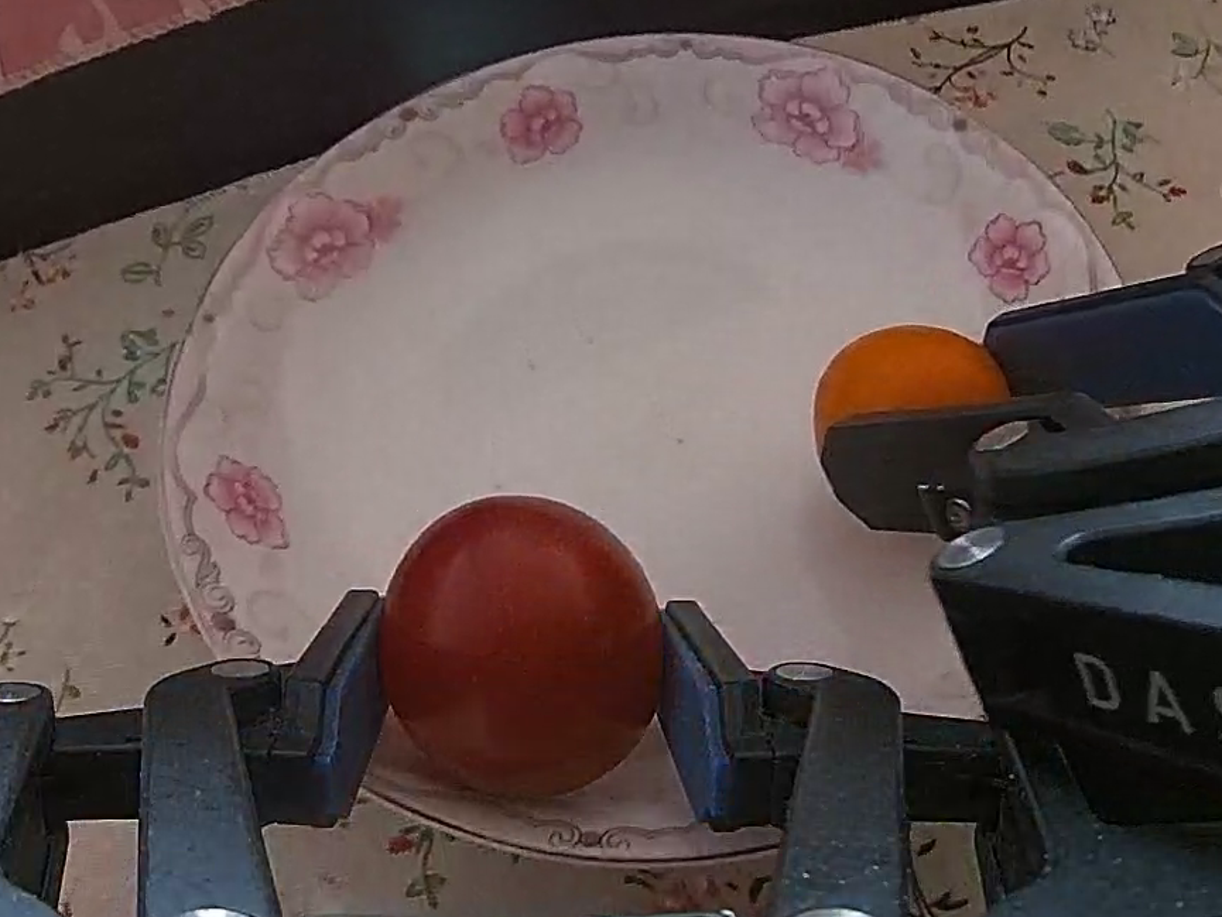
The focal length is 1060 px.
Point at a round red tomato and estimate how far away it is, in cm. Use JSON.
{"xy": [519, 645], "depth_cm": 12.8}
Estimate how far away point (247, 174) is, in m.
0.286
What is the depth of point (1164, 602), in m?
0.068
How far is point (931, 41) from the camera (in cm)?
27.9
